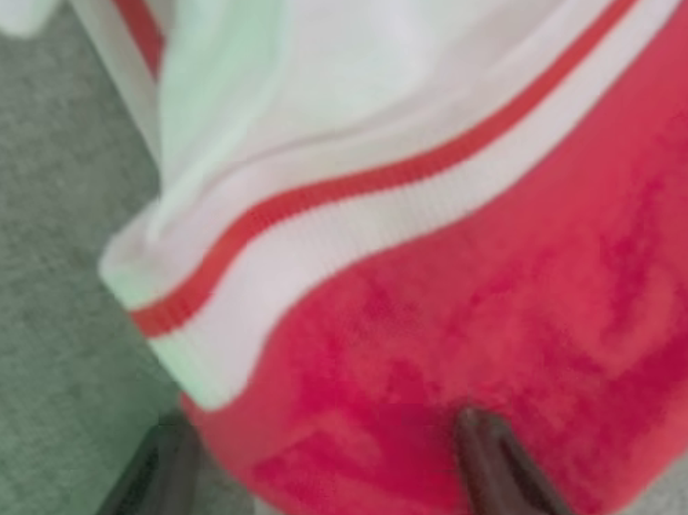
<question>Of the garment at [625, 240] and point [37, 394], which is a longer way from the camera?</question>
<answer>the garment at [625, 240]</answer>
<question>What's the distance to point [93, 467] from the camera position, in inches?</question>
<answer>4.0 in</answer>
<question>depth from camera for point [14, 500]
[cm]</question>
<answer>9.8 cm</answer>
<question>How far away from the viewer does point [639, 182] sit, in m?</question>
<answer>0.119 m</answer>
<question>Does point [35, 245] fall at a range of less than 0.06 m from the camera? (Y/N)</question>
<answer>N</answer>
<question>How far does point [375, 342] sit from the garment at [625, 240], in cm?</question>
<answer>5.0 cm</answer>
